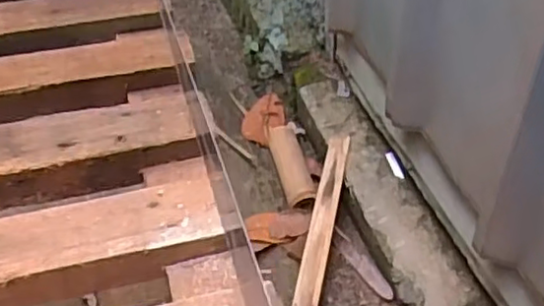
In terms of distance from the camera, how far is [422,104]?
0.892 metres

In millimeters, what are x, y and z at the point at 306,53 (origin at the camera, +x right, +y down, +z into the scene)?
(63, -183, 1245)

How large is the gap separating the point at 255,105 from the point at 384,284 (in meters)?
0.468

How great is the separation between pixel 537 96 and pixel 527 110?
2.0 cm

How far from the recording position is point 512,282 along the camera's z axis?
31.30 inches

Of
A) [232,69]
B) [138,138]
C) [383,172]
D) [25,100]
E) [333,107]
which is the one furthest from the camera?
[232,69]

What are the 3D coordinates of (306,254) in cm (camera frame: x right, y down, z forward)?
(4.9, 14.3, 95.1)

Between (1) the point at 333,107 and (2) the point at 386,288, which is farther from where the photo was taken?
(1) the point at 333,107

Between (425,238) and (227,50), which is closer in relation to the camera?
(425,238)

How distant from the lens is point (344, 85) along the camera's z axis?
1185 millimetres

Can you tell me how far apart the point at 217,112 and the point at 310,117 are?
0.195m

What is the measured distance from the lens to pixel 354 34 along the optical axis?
1.108m

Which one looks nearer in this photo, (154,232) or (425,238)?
(154,232)

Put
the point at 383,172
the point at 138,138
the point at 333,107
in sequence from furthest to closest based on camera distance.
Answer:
the point at 333,107 > the point at 383,172 > the point at 138,138

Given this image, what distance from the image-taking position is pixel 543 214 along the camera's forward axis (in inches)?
26.95

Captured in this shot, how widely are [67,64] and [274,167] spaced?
0.576 metres

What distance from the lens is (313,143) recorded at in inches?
45.68

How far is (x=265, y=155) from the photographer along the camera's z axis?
1177 mm

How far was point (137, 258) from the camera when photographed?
1.521 ft

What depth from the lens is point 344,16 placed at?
1107mm

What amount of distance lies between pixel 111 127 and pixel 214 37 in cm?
95.6

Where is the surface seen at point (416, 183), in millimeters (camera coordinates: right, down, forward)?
(211, 45, 983)

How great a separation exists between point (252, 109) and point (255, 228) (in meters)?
0.319
